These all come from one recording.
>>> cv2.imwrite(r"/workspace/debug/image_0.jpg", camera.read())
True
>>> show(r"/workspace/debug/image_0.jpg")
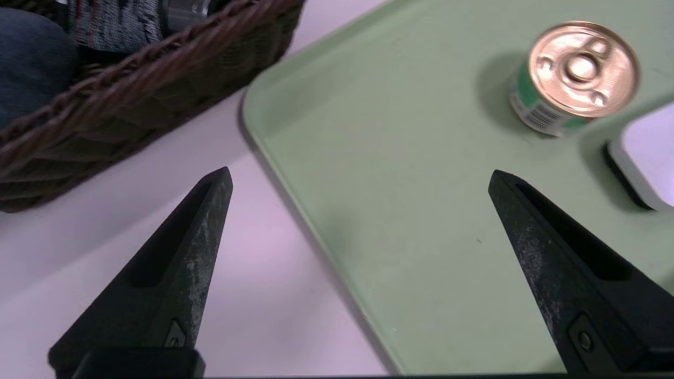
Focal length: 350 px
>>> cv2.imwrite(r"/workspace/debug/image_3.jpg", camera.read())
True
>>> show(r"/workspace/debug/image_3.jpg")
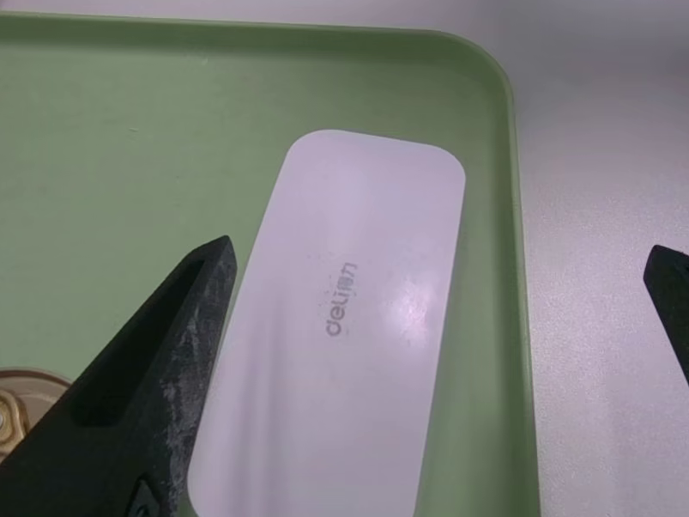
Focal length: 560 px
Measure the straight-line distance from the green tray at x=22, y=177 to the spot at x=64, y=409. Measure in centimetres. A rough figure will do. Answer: Around 17 cm.
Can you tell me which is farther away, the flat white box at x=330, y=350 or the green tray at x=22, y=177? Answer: The green tray.
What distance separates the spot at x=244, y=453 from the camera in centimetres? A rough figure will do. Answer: Around 14 cm.
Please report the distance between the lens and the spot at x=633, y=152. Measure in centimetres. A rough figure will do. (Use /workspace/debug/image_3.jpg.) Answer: Around 21 cm.
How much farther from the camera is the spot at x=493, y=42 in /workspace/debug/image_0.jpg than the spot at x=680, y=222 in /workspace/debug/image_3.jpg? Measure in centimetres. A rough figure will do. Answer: 6 cm.
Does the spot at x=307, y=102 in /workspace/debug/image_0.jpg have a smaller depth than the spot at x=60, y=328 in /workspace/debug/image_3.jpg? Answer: No.
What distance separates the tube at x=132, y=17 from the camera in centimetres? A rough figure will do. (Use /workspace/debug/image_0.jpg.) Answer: Around 22 cm.
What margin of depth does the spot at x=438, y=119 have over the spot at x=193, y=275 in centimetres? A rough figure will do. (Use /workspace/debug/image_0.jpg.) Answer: Around 16 cm.
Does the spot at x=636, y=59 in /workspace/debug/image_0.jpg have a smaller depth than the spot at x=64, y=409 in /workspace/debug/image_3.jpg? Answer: No.
